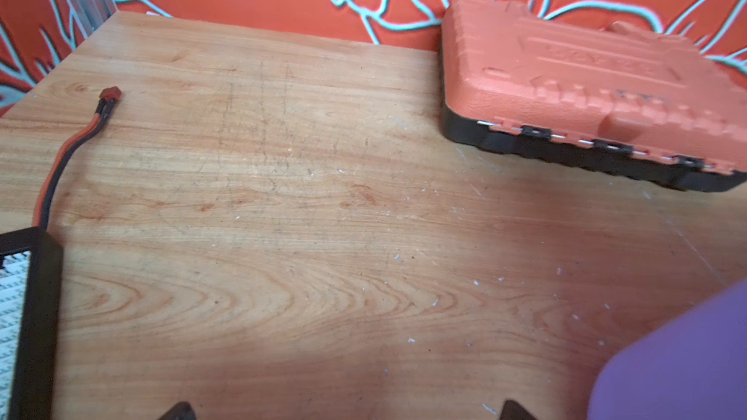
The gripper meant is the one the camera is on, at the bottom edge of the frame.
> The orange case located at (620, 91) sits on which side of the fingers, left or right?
right
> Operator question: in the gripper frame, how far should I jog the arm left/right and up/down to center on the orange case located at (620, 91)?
225 millimeters to the right and 82 millimeters up
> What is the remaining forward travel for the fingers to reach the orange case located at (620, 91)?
210 millimeters
